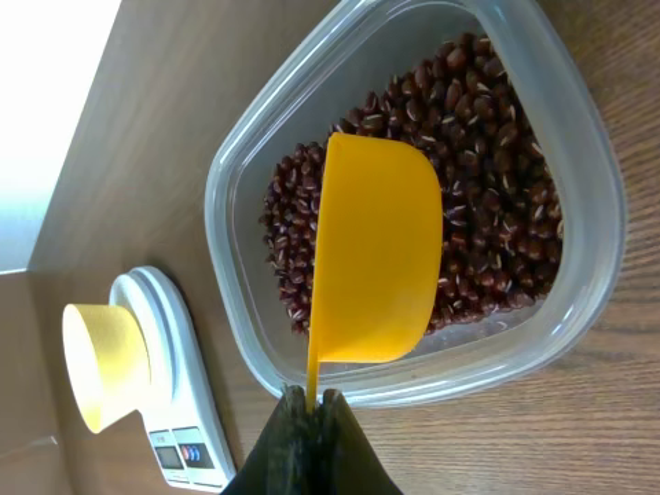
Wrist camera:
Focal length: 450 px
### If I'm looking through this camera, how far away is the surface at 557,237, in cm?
It's about 12.9 centimeters away.

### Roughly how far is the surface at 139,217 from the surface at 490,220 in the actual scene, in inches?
16.7 inches

